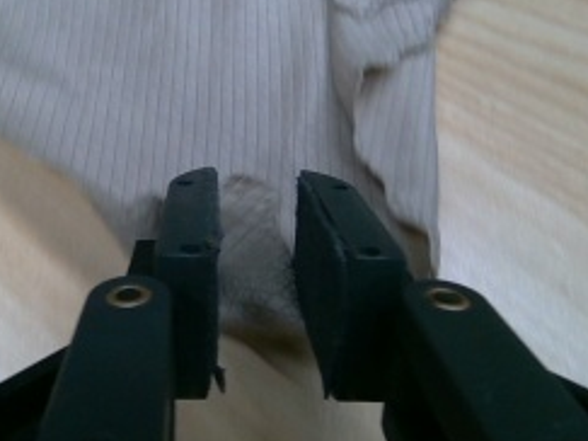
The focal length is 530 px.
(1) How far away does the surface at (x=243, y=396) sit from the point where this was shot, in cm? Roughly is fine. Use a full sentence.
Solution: From the lens, the surface at (x=243, y=396) is about 10 centimeters away.
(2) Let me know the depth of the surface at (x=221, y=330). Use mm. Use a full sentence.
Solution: From where the picture was taken, the surface at (x=221, y=330) is about 95 millimeters away.
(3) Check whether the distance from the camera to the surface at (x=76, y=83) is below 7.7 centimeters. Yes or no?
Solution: no
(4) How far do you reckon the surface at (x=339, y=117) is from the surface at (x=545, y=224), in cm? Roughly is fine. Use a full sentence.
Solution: The vector from the surface at (x=339, y=117) to the surface at (x=545, y=224) has a length of 5 centimeters.
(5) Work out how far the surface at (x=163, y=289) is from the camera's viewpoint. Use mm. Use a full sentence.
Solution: In this image, the depth of the surface at (x=163, y=289) is roughly 68 millimeters.
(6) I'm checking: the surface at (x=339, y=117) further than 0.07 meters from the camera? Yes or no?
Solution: yes
